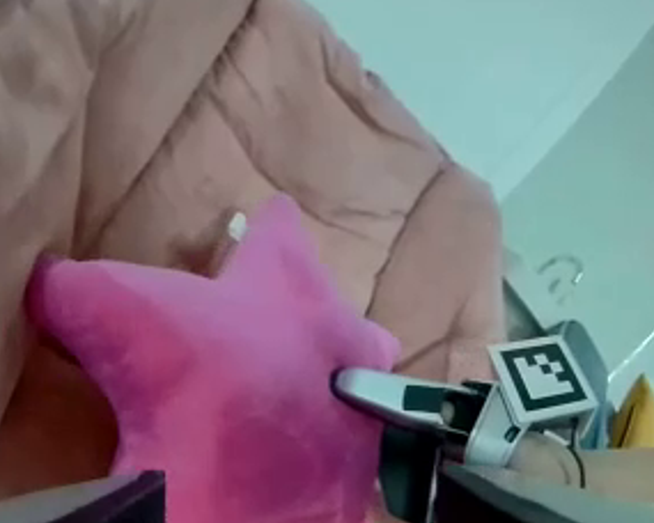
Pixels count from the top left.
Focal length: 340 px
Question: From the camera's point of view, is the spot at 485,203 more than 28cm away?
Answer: yes

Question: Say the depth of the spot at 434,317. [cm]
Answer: 45.8cm

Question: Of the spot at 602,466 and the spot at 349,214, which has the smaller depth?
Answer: the spot at 602,466

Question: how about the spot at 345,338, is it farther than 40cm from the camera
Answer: no

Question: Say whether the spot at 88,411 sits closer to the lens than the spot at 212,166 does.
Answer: yes

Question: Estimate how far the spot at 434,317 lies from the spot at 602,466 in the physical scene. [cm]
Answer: 28.6cm

